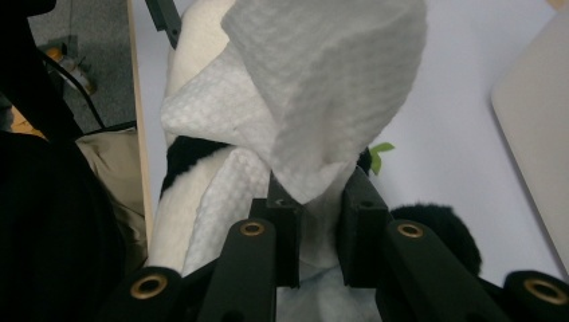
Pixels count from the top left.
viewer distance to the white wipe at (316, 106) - 7 cm
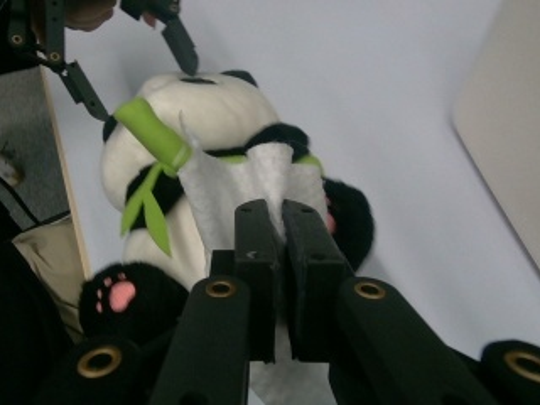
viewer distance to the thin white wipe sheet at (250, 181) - 12 cm
